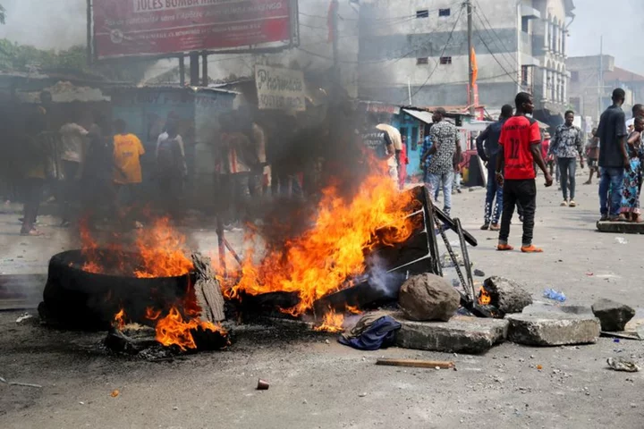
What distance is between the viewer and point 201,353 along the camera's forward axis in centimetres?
474

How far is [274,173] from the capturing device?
858 cm

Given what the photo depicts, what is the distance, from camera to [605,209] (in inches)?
448

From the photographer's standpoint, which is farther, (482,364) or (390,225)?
(390,225)

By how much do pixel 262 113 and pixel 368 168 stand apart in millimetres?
1586

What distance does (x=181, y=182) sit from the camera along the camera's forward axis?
890cm

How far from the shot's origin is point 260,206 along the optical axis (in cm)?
799

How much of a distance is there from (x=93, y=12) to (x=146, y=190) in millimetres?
3142

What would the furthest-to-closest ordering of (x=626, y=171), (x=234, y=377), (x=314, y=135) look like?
(x=626, y=171)
(x=314, y=135)
(x=234, y=377)

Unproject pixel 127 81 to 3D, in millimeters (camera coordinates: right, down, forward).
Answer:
(-3352, -2288, 11930)

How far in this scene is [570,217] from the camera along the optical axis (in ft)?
42.8

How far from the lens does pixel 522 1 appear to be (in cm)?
4712

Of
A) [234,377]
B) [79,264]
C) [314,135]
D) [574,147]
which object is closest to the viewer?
[234,377]

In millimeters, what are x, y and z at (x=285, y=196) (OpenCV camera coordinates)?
(-384, -194, 7344)

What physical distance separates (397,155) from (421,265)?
852 centimetres

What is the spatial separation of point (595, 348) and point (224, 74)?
37.9ft

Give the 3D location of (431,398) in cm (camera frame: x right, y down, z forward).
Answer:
(60, 101, 381)

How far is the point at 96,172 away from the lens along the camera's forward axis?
9906 mm

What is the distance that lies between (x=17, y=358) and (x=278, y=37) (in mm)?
9682

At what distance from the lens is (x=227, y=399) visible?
383cm

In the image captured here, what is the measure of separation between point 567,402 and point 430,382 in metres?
0.76

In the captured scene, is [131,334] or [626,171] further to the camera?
[626,171]
